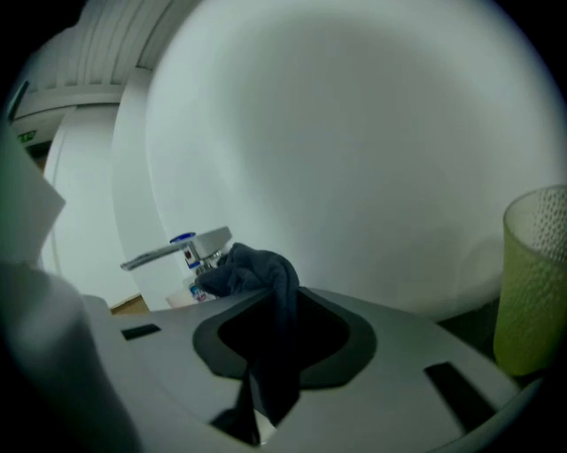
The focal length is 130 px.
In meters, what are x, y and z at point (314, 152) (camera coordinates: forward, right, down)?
(0.110, 0.027, -0.063)

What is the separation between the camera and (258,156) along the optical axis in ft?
0.462

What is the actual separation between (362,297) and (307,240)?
9.0 centimetres

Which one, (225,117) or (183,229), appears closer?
(225,117)

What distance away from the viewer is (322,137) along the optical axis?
0.336 feet

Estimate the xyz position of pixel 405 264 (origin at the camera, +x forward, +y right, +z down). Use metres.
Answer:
(0.093, 0.109, 0.038)

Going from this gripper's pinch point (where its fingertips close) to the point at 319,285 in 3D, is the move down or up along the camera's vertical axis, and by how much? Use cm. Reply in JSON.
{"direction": "down", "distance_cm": 2.1}

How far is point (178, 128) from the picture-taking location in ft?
0.774

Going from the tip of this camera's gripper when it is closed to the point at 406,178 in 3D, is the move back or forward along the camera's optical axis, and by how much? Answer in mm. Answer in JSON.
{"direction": "back", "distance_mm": 28}

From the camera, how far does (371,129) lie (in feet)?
0.265

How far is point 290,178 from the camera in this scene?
0.129 meters

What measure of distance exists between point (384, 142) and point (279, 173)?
99 mm

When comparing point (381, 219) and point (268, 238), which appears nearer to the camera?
point (381, 219)

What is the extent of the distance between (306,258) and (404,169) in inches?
4.96

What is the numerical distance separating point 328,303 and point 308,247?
72mm

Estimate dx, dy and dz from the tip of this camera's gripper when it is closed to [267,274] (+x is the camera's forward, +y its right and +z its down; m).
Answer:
(0.000, -0.007, -0.010)

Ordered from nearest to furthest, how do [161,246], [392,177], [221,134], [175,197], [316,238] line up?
[392,177] < [316,238] < [221,134] < [175,197] < [161,246]

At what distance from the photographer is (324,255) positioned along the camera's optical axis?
0.441ft

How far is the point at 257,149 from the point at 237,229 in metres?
0.115

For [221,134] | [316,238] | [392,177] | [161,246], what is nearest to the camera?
[392,177]

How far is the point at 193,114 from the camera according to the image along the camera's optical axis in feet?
0.625

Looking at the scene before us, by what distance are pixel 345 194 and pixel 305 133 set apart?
66 millimetres

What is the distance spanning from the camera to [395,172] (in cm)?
8.2

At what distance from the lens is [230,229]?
0.670 feet

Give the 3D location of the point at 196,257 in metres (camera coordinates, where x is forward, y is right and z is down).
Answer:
(0.102, -0.077, 0.030)

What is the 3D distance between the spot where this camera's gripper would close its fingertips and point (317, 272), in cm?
5.9

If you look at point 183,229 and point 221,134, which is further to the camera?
point 183,229
